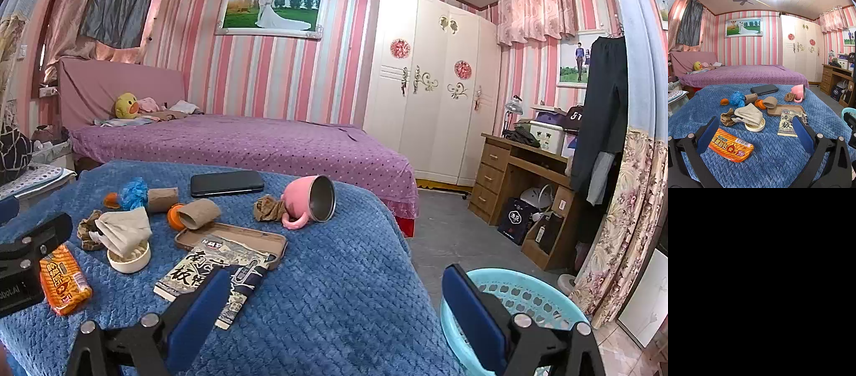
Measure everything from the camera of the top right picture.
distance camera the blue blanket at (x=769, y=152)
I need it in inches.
7 inches

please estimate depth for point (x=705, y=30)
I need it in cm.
181 centimetres

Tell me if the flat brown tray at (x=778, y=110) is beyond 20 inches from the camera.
No

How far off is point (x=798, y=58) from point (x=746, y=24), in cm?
207 centimetres

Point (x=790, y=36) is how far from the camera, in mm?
2079 millimetres

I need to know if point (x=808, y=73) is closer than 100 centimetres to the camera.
No

